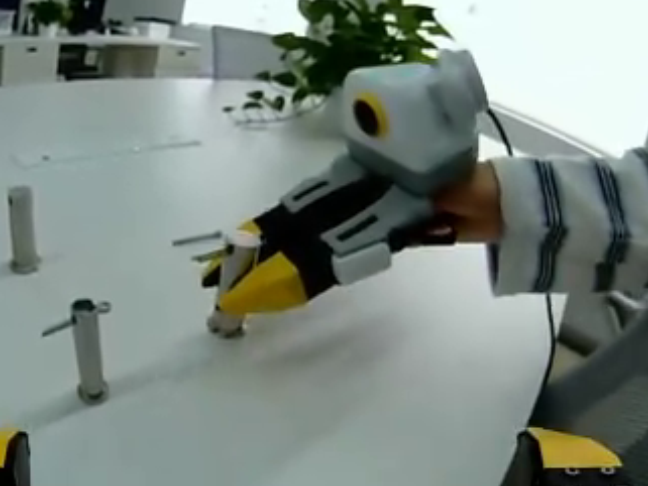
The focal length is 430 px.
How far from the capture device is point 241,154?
645 mm

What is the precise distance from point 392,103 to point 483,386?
222 mm

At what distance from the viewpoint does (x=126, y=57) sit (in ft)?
9.96

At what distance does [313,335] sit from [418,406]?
92 millimetres

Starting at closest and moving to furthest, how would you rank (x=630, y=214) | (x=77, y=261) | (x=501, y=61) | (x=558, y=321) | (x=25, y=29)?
1. (x=630, y=214)
2. (x=77, y=261)
3. (x=558, y=321)
4. (x=501, y=61)
5. (x=25, y=29)

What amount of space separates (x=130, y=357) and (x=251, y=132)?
0.61 metres

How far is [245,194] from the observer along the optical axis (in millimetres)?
505

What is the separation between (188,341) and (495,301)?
1.058ft

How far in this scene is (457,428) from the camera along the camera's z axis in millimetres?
260

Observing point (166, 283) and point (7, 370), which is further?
point (166, 283)

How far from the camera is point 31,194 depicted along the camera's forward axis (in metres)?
0.25

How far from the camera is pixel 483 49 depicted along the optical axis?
7.317 feet

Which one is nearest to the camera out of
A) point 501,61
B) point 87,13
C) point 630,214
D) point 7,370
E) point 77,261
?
point 7,370

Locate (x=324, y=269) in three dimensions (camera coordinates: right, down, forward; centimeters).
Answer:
(0.0, 1.4, 23.0)

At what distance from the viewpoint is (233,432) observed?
0.699ft

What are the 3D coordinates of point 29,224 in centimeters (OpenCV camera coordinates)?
(-21.3, -1.5, 25.9)

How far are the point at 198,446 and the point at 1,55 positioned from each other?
2966 millimetres

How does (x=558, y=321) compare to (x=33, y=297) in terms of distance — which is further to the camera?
(x=558, y=321)

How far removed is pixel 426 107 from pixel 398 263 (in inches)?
9.92

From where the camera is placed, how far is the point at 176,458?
18.8cm

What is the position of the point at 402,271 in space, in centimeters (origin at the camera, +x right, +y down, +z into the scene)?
(8.1, 2.9, 43.5)

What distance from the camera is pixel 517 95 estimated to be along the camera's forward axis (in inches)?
86.33

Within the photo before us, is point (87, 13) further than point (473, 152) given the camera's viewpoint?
Yes
